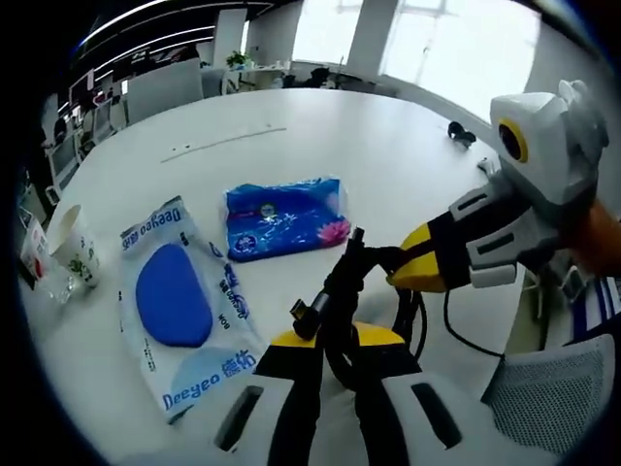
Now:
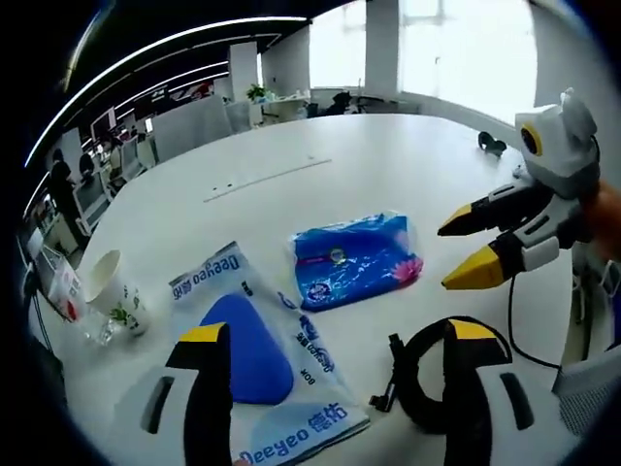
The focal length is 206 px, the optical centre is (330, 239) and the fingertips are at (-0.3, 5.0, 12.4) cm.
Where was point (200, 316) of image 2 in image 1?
[142, 265]
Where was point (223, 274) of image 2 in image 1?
[166, 225]
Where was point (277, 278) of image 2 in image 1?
[212, 230]
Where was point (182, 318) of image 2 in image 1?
[128, 268]
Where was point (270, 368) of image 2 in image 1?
[193, 313]
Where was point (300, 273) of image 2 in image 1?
[231, 226]
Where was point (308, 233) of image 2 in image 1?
[241, 188]
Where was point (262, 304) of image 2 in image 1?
[195, 253]
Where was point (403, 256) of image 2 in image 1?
[331, 218]
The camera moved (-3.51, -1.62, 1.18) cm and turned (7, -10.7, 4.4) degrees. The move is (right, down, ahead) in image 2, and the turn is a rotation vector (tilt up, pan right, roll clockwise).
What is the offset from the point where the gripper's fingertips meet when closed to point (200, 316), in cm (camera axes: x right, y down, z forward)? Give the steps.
Match in image 1: (142, 265)
Lens distortion: too large to triangulate
Depth by eye ≈ 16.1 cm
Right of the camera ≈ -12.7 cm
Down from the camera ≈ 7.6 cm
From the fingertips = (right, down, depth) − fingertips = (-12.7, 7.6, 16.1) − (-0.3, 5.0, 12.4) = (-12.4, 2.6, 3.7) cm
Between the fingers? no
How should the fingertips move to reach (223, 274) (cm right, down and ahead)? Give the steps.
Match in image 1: (166, 225)
Lens distortion: too large to triangulate
Depth by eye ≈ 19.7 cm
Right of the camera ≈ -11.5 cm
Down from the camera ≈ 3.7 cm
From the fingertips = (right, down, depth) − fingertips = (-11.5, 3.7, 19.7) − (-0.3, 5.0, 12.4) = (-11.2, -1.3, 7.3) cm
Between the fingers? no
